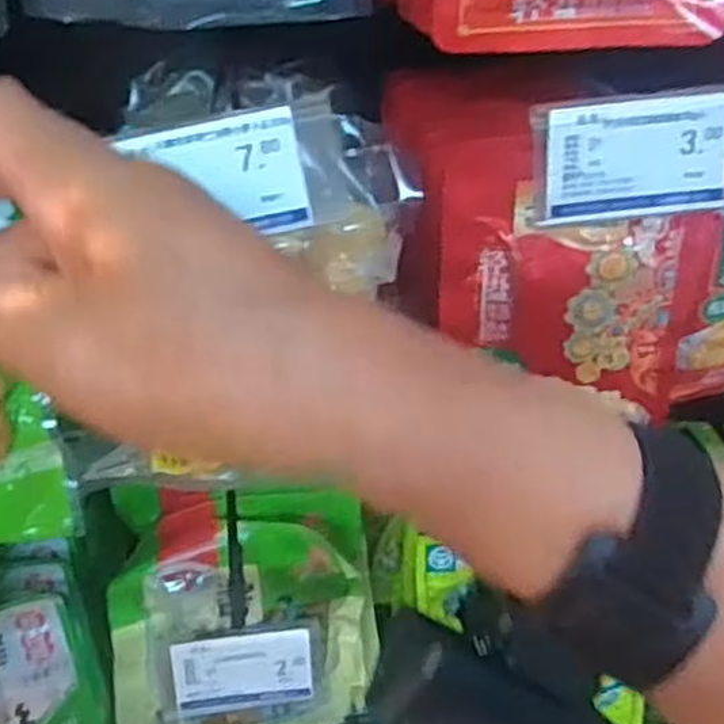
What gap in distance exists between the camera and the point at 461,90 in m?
0.443

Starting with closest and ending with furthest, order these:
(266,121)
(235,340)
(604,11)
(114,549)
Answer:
(235,340) → (266,121) → (604,11) → (114,549)

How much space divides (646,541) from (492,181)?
0.711 feet

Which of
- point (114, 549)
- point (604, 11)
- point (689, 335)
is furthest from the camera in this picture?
point (114, 549)

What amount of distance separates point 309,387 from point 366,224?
0.736 feet

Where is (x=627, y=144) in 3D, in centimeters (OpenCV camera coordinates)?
(9.1, -7.5, 31.0)

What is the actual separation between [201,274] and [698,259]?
31.1 centimetres

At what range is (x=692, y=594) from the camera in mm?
205

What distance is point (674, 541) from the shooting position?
20.4 cm

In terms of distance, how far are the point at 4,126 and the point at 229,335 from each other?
0.083m

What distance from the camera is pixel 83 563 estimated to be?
561mm

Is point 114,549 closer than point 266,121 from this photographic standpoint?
No

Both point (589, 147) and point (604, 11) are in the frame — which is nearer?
point (589, 147)

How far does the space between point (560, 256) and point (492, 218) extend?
34mm

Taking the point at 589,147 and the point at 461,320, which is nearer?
the point at 589,147

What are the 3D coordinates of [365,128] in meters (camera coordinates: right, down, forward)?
(0.002, -0.120, 0.456)

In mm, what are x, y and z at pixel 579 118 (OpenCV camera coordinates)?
(74, -83, 304)

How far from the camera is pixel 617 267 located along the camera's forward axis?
396mm

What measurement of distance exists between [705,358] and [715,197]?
16.5 centimetres

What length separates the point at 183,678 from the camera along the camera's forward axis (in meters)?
0.421

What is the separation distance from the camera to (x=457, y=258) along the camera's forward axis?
0.398m

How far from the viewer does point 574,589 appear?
0.681 feet

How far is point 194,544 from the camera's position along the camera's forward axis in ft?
1.707
